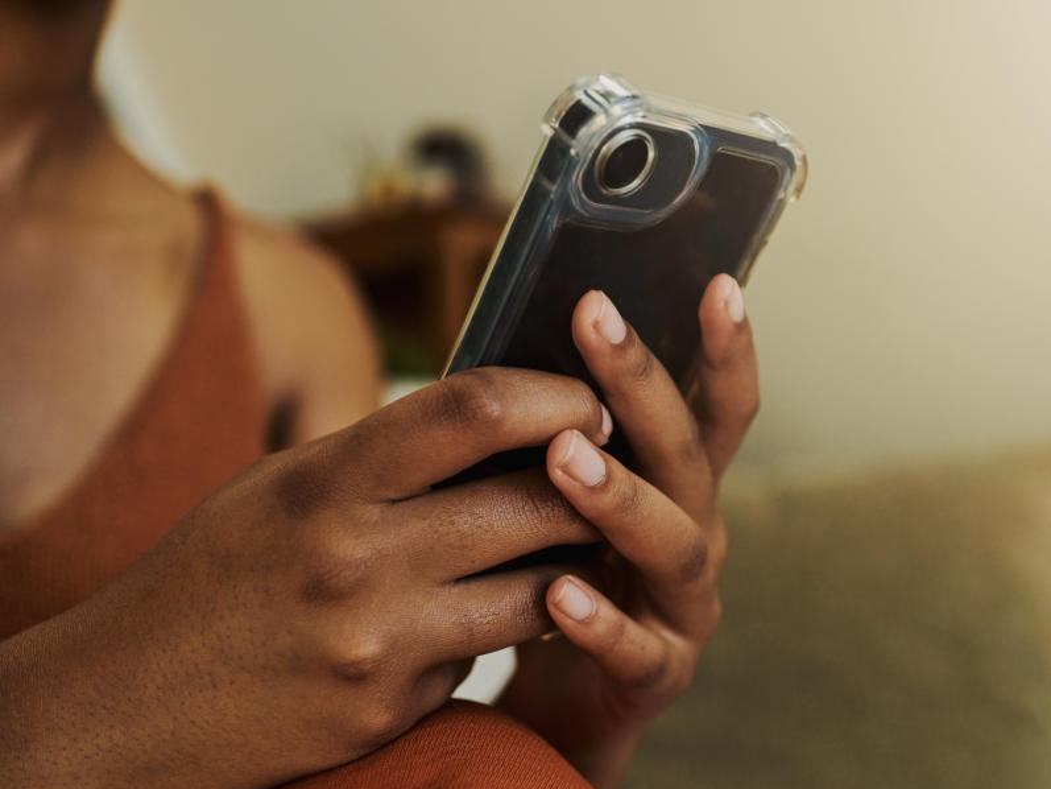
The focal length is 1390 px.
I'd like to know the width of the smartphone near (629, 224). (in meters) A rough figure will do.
The estimated width of the smartphone near (629, 224) is 0.07 m.
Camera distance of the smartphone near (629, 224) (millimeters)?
In camera coordinates, the smartphone near (629, 224) has a depth of 329 mm.
